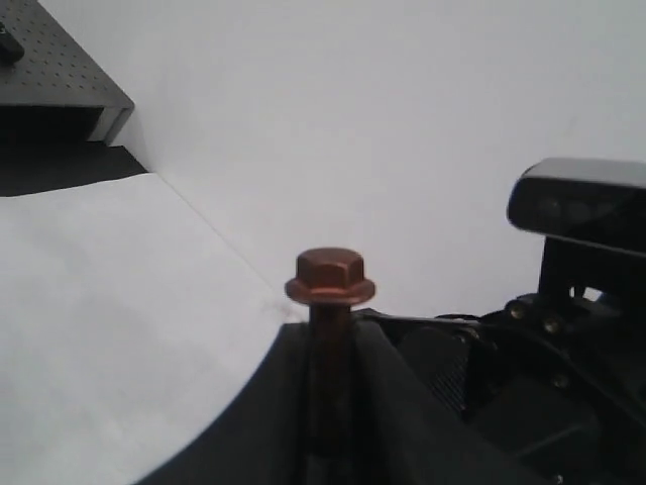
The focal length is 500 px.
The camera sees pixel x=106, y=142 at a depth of 81cm.
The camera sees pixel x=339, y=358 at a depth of 10cm.
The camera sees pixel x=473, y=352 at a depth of 18cm.
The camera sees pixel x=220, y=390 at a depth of 59cm.
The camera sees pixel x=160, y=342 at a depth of 58cm.
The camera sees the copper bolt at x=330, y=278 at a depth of 10cm.
